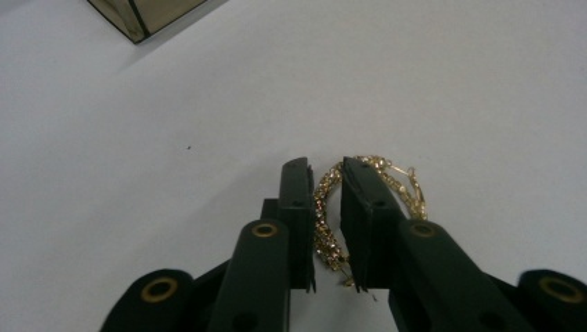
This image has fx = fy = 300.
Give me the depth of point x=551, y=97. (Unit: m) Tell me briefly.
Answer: Along the camera's viewing axis, point x=551, y=97 is 0.146 m out.
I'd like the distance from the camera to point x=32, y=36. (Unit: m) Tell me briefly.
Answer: The camera depth at point x=32, y=36 is 0.138 m.
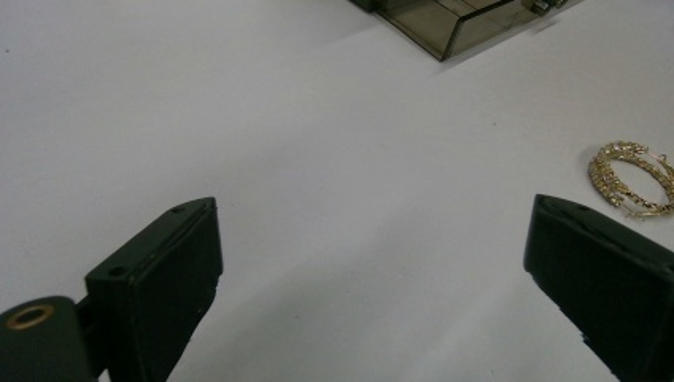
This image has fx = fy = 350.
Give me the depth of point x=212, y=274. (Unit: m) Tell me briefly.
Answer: Along the camera's viewing axis, point x=212, y=274 is 0.088 m out.
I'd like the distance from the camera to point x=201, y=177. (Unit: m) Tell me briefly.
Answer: The camera depth at point x=201, y=177 is 0.162 m.
